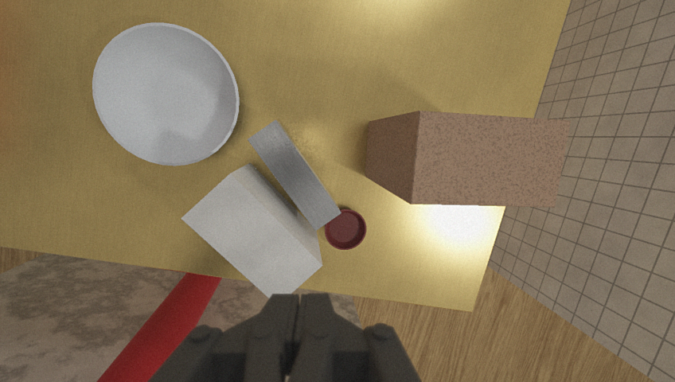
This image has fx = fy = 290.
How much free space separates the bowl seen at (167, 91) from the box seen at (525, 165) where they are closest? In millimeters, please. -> About 151 millimetres.
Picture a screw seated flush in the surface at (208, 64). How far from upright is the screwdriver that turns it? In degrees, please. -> About 42 degrees.
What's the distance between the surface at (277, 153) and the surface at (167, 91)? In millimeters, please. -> About 153 millimetres.
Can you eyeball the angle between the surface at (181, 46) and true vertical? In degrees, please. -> About 45 degrees.
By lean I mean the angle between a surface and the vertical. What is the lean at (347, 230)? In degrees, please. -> About 90 degrees.
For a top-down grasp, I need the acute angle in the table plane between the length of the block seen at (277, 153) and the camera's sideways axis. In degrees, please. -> About 56 degrees.
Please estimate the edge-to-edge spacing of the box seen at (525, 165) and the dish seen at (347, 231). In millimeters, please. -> About 45 millimetres.
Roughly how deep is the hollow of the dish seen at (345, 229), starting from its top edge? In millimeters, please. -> About 10 millimetres.
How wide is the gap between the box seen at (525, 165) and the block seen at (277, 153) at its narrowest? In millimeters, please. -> About 50 millimetres.
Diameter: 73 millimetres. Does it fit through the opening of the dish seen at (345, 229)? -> No.
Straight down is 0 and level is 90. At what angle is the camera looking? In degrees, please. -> About 13 degrees.
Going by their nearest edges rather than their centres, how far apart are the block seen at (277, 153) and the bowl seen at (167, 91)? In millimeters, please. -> About 21 millimetres.
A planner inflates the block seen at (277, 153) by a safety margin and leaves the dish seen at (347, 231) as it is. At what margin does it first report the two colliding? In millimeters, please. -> About 9 millimetres.
